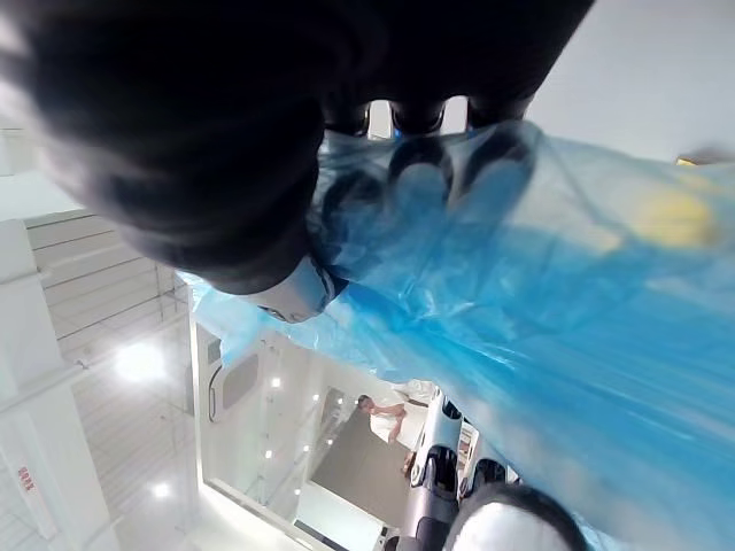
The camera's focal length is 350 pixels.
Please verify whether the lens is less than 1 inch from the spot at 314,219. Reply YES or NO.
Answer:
NO
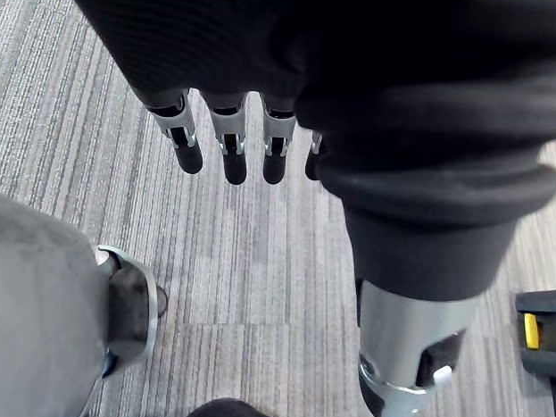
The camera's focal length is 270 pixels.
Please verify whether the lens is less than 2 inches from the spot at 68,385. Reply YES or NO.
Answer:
NO
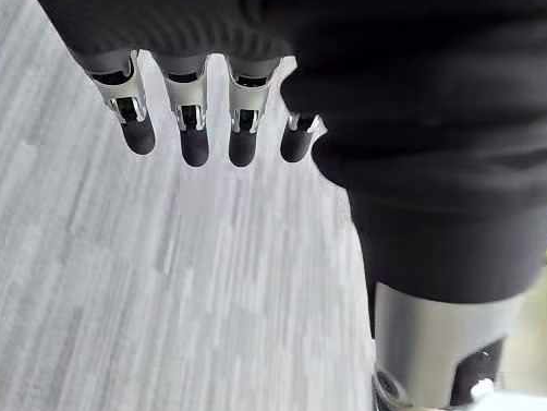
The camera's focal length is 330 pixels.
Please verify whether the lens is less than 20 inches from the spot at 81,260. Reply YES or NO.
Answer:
NO
